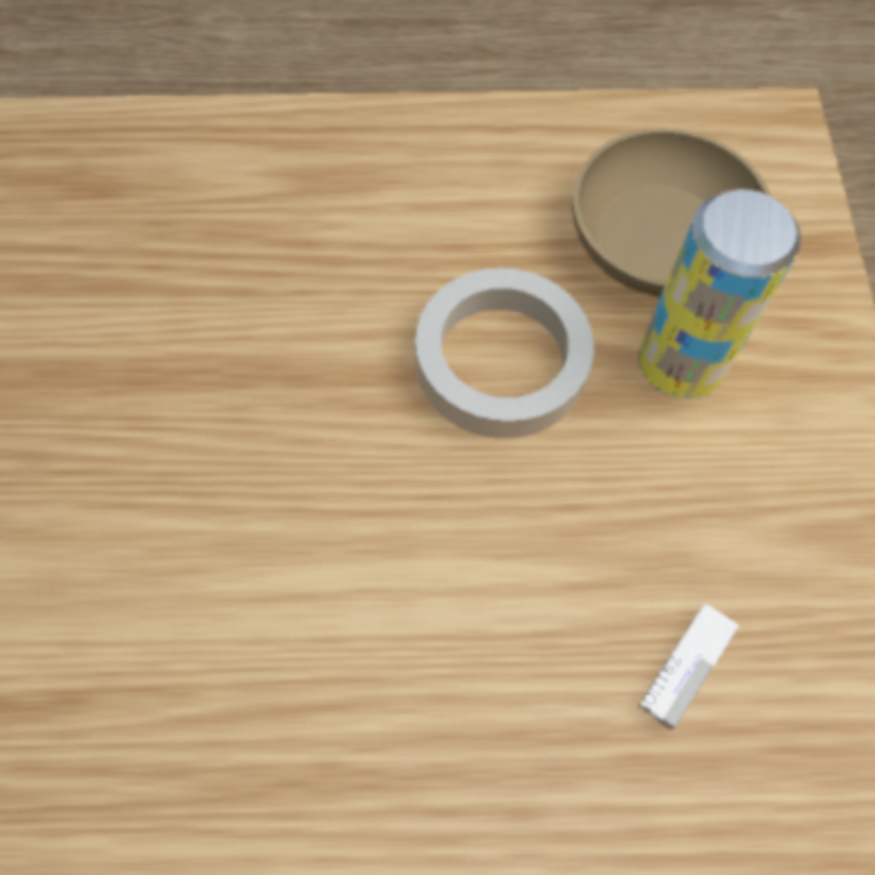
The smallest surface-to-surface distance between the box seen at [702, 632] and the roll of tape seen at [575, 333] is 13 cm.
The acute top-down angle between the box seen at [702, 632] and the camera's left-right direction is 54 deg.
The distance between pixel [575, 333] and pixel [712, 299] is 10 cm.
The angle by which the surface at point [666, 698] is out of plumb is 89 deg.
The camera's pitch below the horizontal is 64 deg.
